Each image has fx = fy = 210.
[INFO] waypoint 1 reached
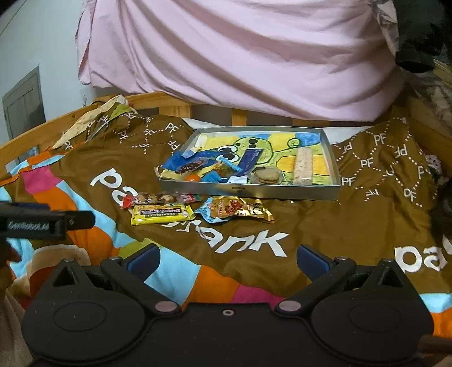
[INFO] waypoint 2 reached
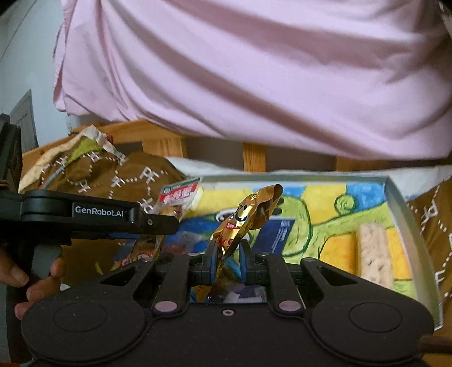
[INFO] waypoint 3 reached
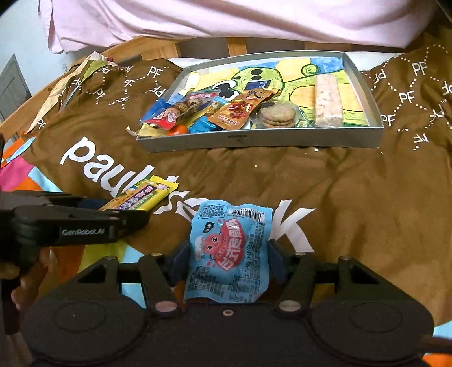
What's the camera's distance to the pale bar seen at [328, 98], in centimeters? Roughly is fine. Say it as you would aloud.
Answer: twenty-three centimetres
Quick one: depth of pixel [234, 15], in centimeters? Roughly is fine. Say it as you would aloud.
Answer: thirty-four centimetres
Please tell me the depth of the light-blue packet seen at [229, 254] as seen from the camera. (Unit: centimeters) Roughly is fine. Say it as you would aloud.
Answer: thirteen centimetres
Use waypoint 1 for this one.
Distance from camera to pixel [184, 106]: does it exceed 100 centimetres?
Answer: no
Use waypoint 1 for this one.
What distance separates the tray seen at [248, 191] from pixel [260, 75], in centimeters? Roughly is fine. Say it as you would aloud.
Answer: thirty-seven centimetres
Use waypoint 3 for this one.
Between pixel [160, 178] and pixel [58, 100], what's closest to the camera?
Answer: pixel [160, 178]
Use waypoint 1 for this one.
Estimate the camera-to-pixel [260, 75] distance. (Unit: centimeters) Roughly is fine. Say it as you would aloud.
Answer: fifty-two centimetres
